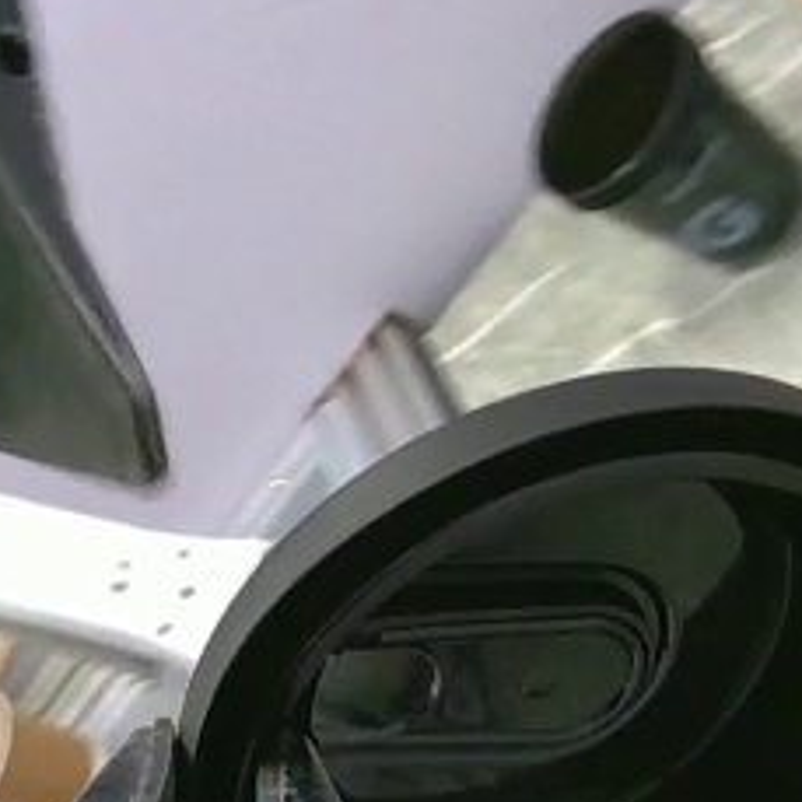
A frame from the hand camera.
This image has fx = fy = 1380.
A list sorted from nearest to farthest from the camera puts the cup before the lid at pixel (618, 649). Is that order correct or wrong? wrong
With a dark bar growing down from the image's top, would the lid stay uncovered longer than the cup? yes
